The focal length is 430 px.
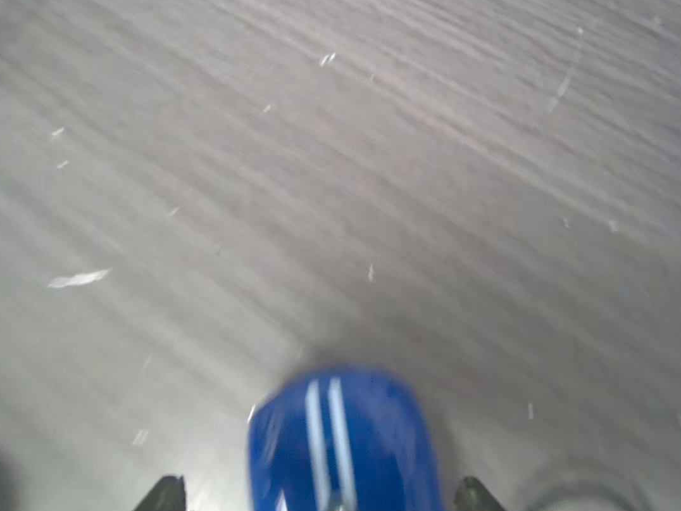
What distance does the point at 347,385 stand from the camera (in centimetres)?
12.2

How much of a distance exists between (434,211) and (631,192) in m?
0.065

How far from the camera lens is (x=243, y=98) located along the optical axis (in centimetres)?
16.6

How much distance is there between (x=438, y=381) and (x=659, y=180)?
0.318 feet

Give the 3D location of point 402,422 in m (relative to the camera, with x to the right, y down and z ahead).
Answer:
(0.017, 0.045, 0.122)

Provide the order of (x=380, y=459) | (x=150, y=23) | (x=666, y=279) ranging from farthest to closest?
(x=150, y=23)
(x=666, y=279)
(x=380, y=459)

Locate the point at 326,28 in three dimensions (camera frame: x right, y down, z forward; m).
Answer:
(-0.006, -0.082, 0.164)

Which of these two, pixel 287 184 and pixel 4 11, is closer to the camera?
pixel 287 184

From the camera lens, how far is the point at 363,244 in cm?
15.4

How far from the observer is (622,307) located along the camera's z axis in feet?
0.461

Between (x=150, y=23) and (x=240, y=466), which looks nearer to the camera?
(x=240, y=466)

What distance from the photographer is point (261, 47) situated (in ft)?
0.548

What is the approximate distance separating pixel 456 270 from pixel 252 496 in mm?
93

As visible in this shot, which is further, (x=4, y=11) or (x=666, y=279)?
(x=4, y=11)

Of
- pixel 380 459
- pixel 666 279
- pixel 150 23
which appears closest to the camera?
pixel 380 459

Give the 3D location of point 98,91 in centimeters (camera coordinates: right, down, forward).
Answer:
(-10.0, -6.3, 17.4)

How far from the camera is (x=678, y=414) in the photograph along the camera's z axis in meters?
0.135

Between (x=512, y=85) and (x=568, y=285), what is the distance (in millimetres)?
69

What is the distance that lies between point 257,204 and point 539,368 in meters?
0.112

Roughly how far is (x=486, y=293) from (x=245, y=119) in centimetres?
10.8

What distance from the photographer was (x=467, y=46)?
157 mm

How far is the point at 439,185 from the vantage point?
153 millimetres

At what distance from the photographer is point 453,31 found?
0.158 metres
